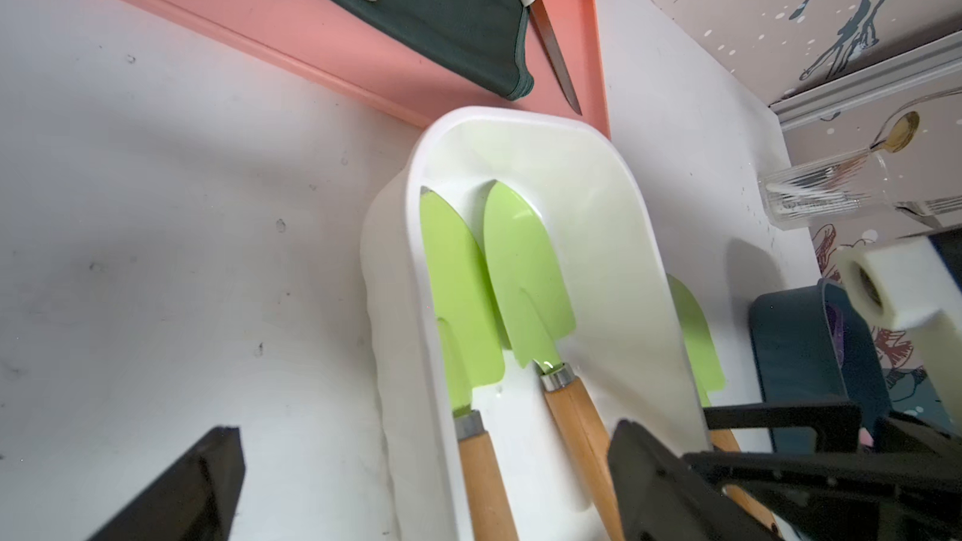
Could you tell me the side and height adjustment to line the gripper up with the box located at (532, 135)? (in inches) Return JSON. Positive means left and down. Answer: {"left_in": -2.0, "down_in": -1.2}
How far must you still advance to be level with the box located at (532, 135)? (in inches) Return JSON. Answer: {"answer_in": 5.0}
